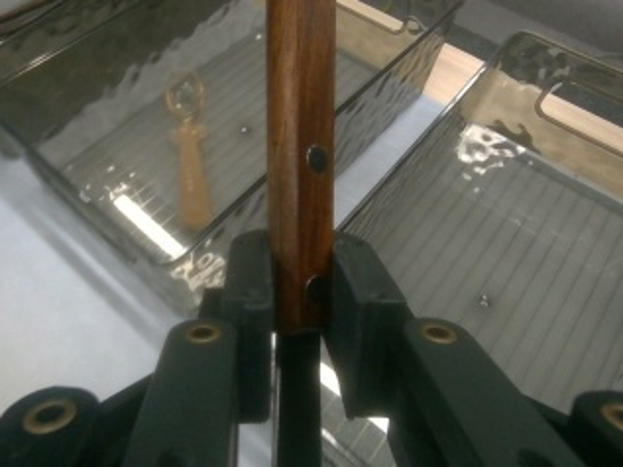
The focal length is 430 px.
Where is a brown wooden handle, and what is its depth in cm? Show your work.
Location: (301, 283)
Edges: (268, 166), (333, 166)
Size in pixels = 333 - 268 = 65 px
Actual size ~ 1.2 cm
Depth = focal length * actual size / size in pixels = 430 * 1.2 / 65 = 7.9 cm
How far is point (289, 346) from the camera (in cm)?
8.3
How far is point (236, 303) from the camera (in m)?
0.069
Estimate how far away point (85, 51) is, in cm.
25.9
